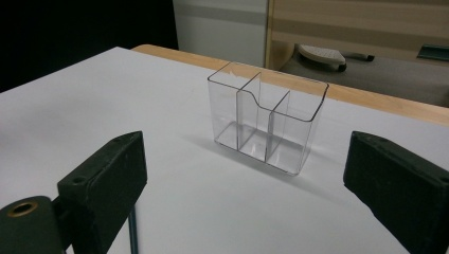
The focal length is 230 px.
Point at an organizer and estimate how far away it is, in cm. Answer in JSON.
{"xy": [267, 102], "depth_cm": 30.4}
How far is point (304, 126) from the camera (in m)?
0.230
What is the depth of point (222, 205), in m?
0.253
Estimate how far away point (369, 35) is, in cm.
120.6
